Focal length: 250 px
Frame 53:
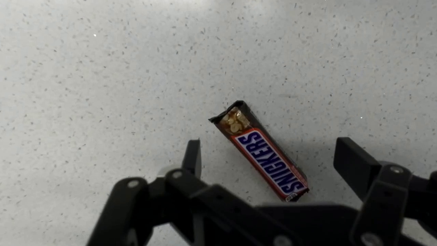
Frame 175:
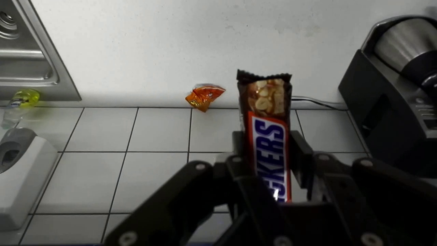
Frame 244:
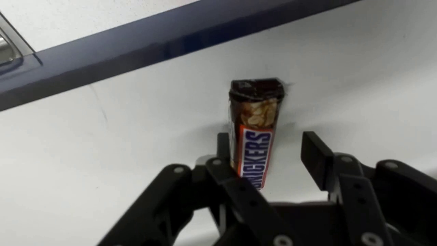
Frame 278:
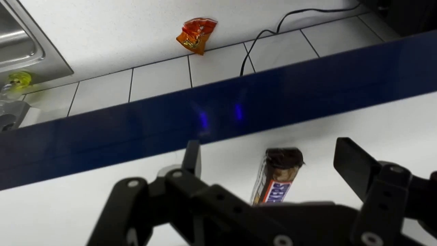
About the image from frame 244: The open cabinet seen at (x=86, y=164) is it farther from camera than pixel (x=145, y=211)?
Yes.
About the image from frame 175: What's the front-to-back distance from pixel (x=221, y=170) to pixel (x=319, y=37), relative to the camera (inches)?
24.3
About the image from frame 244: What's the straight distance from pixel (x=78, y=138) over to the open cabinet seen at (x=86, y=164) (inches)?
1.0
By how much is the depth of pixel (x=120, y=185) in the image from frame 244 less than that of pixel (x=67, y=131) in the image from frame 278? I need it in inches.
1.6
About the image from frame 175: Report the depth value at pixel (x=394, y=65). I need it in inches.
26.8
